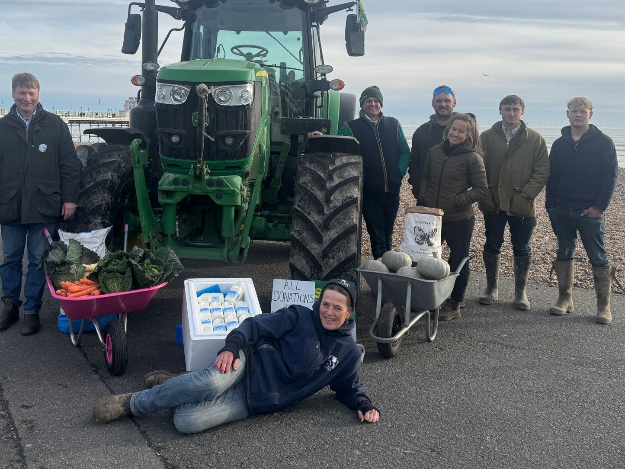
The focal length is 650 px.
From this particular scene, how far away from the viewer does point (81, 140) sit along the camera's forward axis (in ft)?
161

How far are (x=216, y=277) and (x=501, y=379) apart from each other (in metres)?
3.61

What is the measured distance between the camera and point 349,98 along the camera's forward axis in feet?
31.6

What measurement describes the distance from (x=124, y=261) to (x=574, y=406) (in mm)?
3089

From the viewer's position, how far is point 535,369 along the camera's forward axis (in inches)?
192

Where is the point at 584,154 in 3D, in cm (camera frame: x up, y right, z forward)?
(74, 249, 622)

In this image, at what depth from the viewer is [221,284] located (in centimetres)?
477

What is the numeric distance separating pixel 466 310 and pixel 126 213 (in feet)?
11.1

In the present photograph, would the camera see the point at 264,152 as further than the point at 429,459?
Yes

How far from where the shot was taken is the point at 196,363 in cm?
411

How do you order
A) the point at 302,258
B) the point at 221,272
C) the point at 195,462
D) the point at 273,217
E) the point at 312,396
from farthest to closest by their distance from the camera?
the point at 221,272 > the point at 273,217 > the point at 302,258 > the point at 312,396 > the point at 195,462

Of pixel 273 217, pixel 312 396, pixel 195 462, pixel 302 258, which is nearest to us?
pixel 195 462

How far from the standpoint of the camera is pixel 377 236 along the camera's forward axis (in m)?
6.75

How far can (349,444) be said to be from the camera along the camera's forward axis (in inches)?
141

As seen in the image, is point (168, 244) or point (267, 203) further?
point (267, 203)

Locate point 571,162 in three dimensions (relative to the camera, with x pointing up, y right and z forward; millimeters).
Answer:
(665, 2392, 6275)

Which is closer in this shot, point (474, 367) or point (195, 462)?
point (195, 462)

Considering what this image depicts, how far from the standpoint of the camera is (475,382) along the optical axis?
4.56 metres

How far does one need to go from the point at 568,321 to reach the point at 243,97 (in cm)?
357

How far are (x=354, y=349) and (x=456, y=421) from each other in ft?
2.38

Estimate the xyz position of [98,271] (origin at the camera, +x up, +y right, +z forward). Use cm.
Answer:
(-26, -150, 446)

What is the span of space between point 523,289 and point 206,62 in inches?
146

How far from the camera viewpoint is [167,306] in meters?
6.11
